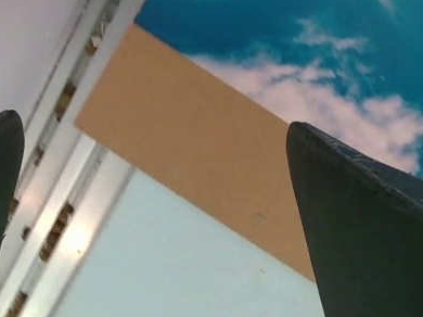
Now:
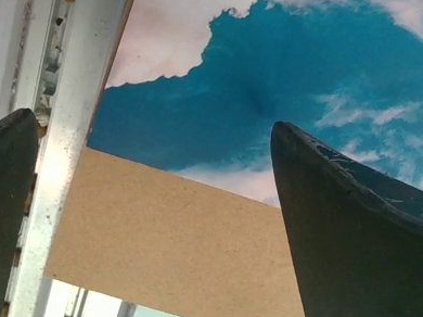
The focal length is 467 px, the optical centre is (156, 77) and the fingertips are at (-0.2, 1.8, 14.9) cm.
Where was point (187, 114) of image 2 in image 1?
[207, 13]
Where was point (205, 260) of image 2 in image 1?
[194, 138]
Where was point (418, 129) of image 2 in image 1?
[365, 59]
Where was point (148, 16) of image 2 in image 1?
out of view
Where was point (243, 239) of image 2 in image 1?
[226, 125]
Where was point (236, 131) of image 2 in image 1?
[238, 34]
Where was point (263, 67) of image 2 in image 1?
out of view
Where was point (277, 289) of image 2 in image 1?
[243, 175]
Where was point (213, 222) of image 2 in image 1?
[207, 105]
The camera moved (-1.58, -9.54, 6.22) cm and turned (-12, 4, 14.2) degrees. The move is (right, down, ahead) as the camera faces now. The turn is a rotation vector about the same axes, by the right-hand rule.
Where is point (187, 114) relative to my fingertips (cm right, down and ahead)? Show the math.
Same point in image 1: (207, 13)
Lens distortion: small
Corrected for the turn = (207, 13) rotated by (12, -4, -14.2) degrees = (146, -97)
Parallax in y = -97 − 114 = -211 px
Pixels from centre = -97 − 77 = -174 px
Depth = (focal length × move down − pixels from centre × move ahead) / parallax = (467 × (-9.54) − (-174) × 6.22) / (-211) = (-4455.18 − (-1082.28)) / (-211) = -3372.9 / (-211) = 16.0 cm
Right of the camera = (x − centre x) × depth / focal length = (187 − 156) × 16.0 / 467 = 1.1 cm
Down from the camera = (y − centre y) × depth / focal length = (114 − 77) × 16.0 / 467 = 1.3 cm
From the fingertips = (right, down, depth) − fingertips = (1.1, 1.3, 16.0) − (-0.2, 1.8, 14.9) = (1.3, -0.5, 1.1) cm
Would closing now pinch that exact spot? maybe
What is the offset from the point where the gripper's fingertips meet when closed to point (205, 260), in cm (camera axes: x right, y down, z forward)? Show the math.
Same point in image 1: (194, 138)
Lens distortion: small
Corrected for the turn = (194, 138) rotated by (12, -4, -14.2) degrees = (163, 34)
Parallax in y = 34 − 260 = -226 px
Pixels from centre = 34 − 77 = -43 px
Depth = (focal length × move down − pixels from centre × move ahead) / parallax = (467 × (-9.54) − (-43) × 6.22) / (-226) = (-4455.18 − (-267.46)) / (-226) = -4187.72 / (-226) = 18.5 cm
Right of the camera = (x − centre x) × depth / focal length = (205 − 156) × 18.5 / 467 = 1.9 cm
Down from the camera = (y − centre y) × depth / focal length = (260 − 77) × 18.5 / 467 = 7.2 cm
From the fingertips = (right, down, depth) − fingertips = (1.9, 7.2, 18.5) − (-0.2, 1.8, 14.9) = (2.1, 5.4, 3.6) cm
Would closing now pinch that exact spot? no
